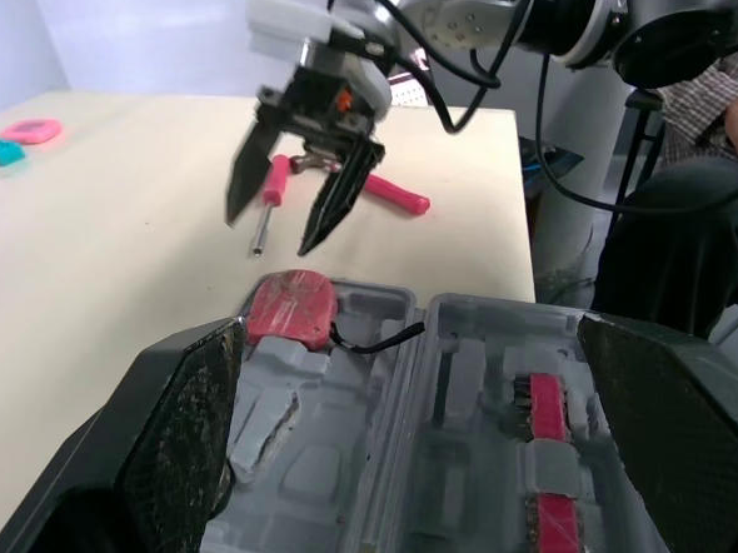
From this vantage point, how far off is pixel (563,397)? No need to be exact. about 27 cm
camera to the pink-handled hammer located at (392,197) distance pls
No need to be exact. about 48 cm
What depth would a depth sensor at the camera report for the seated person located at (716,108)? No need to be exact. about 86 cm
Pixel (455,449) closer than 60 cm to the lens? yes
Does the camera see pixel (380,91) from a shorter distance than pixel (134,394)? no
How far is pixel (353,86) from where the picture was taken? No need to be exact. about 30 cm
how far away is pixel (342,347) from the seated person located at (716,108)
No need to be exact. about 90 cm
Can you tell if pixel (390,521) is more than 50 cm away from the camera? no
